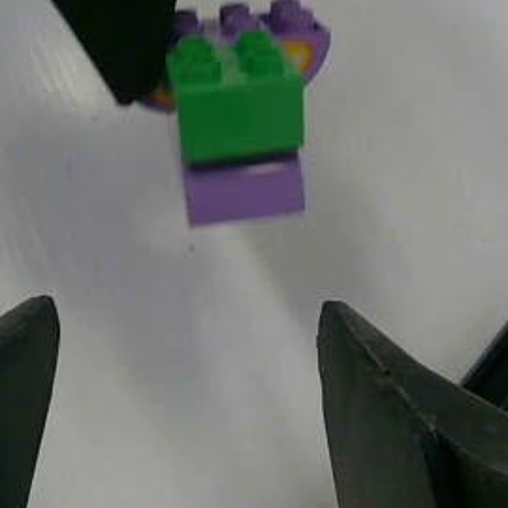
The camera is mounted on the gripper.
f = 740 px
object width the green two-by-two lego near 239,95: 31 mm.
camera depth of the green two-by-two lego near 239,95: 176 mm.
